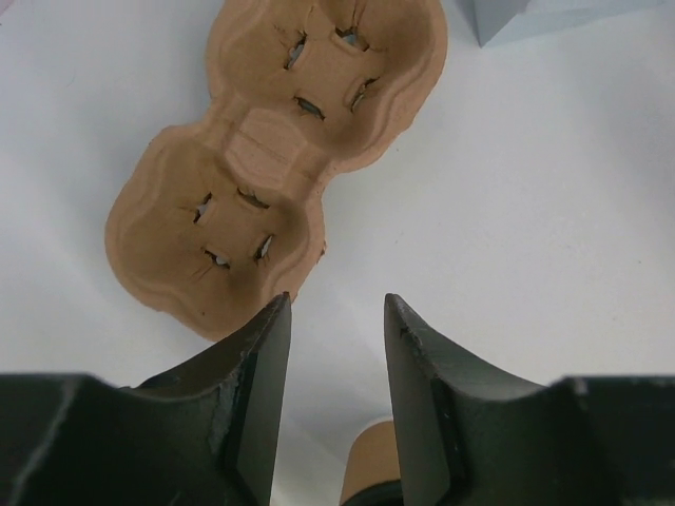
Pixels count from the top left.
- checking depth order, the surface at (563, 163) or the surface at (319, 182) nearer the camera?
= surface at (319, 182)
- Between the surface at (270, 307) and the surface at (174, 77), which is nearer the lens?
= surface at (270, 307)
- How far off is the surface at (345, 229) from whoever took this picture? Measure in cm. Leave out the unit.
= 26.8
